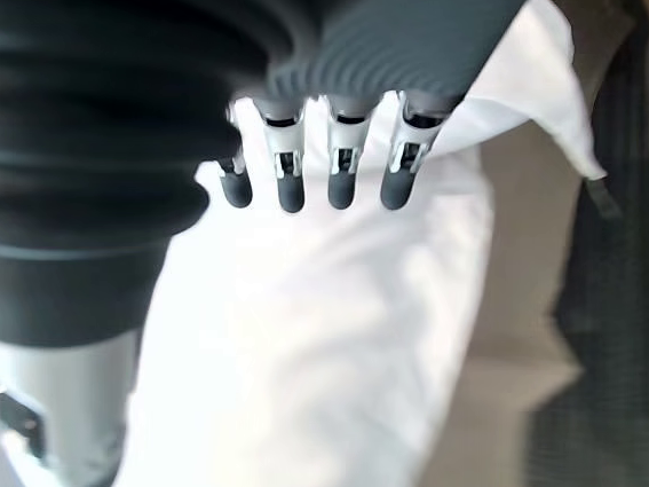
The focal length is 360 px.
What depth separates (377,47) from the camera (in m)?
0.07

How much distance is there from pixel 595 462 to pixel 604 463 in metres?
0.01

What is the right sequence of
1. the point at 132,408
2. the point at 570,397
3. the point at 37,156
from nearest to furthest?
the point at 37,156 < the point at 132,408 < the point at 570,397

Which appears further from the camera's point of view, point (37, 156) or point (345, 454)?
point (345, 454)

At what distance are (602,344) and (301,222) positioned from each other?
1.651 ft

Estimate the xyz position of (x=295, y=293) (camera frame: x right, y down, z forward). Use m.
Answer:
(-0.021, 0.037, 0.262)

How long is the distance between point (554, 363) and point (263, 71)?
17.31 inches

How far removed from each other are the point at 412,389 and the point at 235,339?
0.13m

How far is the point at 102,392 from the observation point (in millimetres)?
70

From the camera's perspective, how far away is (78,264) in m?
0.06

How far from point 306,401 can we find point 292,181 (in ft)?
0.52

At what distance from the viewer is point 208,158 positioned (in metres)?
0.06

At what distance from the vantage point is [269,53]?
0.207ft

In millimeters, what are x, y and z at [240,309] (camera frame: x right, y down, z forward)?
(-61, 48, 256)

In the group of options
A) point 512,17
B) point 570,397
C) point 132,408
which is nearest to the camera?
point 512,17

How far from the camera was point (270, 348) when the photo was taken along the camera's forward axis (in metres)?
0.25

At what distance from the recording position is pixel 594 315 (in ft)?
1.81

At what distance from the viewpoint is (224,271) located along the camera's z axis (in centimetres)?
26.7

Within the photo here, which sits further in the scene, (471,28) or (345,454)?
(345,454)

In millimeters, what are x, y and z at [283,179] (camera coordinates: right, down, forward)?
(-18, -27, 155)

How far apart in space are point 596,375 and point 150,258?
647 millimetres

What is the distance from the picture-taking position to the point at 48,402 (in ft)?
0.21

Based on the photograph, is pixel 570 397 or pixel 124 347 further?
pixel 570 397
